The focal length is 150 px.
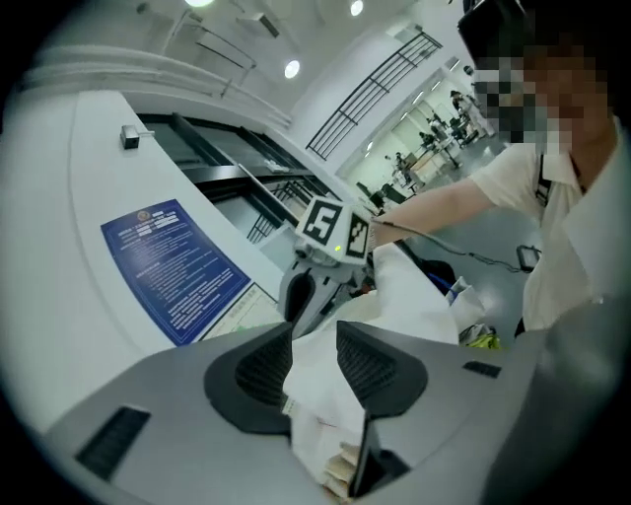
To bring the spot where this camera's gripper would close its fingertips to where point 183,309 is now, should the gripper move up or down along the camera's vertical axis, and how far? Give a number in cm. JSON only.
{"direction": "down", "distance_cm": 10.0}

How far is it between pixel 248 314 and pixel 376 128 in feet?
18.73

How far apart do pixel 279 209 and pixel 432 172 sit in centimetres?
693.0

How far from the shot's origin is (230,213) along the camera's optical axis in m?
1.20

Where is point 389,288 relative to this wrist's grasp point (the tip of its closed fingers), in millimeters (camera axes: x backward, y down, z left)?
(-104, 8, -112)

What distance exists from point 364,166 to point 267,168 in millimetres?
4921

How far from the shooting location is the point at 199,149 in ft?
4.69

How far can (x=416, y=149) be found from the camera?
188.11 inches

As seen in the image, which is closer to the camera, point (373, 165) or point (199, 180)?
point (199, 180)

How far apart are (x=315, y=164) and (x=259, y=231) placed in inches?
128.06

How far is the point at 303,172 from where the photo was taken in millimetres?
3111

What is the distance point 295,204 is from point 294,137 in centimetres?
415.4

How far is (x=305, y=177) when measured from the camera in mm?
2981

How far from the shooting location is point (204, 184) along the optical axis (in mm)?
982

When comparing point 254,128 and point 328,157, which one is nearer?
point 254,128

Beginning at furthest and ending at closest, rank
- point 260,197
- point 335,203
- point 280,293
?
point 260,197
point 280,293
point 335,203

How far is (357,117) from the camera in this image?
3731 millimetres

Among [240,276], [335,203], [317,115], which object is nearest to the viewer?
[335,203]

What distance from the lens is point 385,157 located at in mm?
5038

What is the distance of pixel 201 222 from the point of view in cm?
48.6

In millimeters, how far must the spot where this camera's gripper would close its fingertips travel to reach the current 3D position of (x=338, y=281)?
81

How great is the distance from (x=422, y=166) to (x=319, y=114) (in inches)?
178.46

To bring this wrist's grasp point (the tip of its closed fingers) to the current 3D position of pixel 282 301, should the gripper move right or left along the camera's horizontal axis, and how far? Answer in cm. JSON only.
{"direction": "left", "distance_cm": 5.5}

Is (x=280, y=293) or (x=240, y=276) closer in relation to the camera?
(x=280, y=293)

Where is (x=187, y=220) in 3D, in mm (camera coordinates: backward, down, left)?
(-446, -106, 455)

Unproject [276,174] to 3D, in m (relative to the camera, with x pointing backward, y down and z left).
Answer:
(-2.030, -1.110, 0.534)

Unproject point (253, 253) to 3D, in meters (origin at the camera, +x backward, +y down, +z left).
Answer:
(-0.576, 0.018, 0.237)
